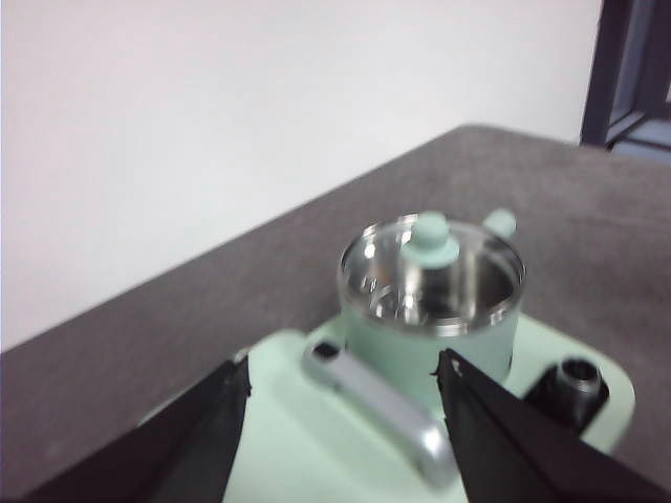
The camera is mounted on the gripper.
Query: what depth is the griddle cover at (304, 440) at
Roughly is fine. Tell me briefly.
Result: That's 35 cm.
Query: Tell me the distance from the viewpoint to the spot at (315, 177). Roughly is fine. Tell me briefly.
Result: Its depth is about 84 cm.
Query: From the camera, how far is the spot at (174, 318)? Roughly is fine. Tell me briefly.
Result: I'd say 61 cm.
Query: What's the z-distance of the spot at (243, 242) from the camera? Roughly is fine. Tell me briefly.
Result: Maybe 75 cm.
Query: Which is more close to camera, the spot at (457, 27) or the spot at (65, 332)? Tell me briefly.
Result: Should be the spot at (65, 332).
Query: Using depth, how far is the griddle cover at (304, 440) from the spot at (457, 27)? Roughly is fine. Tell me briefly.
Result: That's roughly 88 cm.
